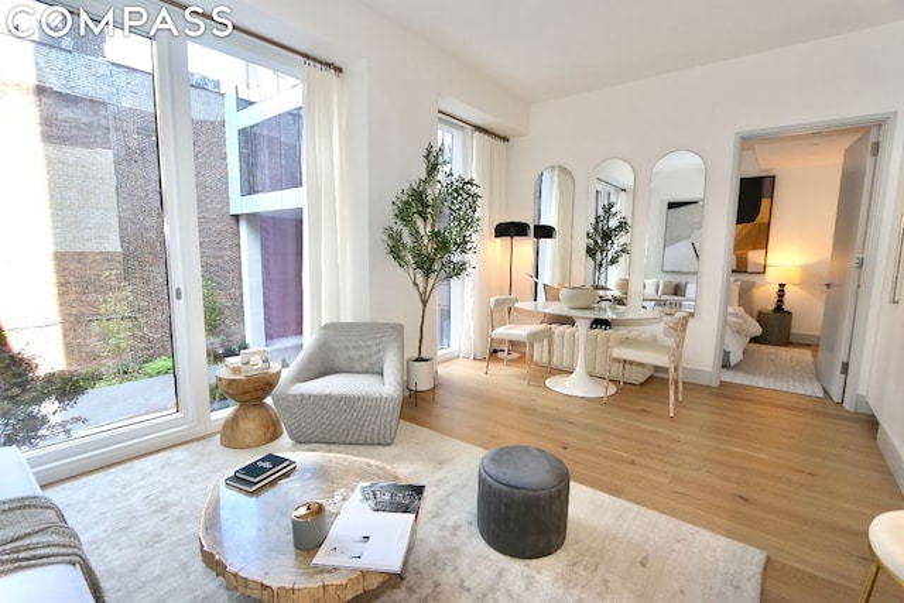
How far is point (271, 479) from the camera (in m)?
1.635
